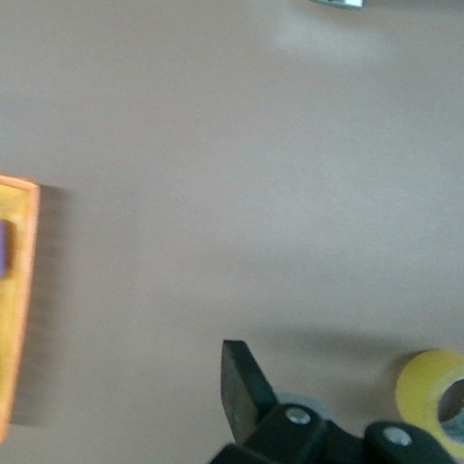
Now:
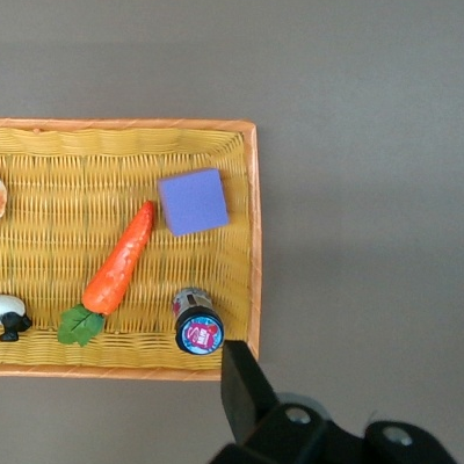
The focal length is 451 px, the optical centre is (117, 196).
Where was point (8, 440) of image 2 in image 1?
out of view
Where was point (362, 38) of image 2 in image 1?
[176, 122]
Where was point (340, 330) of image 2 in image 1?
[119, 404]
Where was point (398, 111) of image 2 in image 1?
[201, 196]
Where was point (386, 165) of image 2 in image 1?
[184, 246]
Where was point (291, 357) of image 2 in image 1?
[66, 426]
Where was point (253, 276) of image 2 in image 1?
[13, 335]
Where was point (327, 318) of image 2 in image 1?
[108, 390]
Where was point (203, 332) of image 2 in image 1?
out of view
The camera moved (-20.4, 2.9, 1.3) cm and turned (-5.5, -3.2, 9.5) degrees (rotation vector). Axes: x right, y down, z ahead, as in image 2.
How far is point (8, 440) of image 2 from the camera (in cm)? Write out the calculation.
In image 1: out of view, so can't triangulate
Depth by eye ≈ 57.0 cm
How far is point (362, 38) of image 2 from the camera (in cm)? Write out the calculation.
In image 1: (176, 122)
Lens distortion: small
With the camera's turn undone = (176, 122) rotated by (5.5, 3.2, -9.5) degrees = (186, 65)
Disparity in x = 186 − 362 = -176 px
Pixels from centre = 186 − 117 = 69 px
Depth = (focal length × move right − pixels from centre × move ahead) ÷ disparity = (451 × (-20.4) − 69 × 1.3) ÷ (-176) = (-9200.4 − 89.7) ÷ (-176) = -9290.1 ÷ (-176) = 52.8 cm
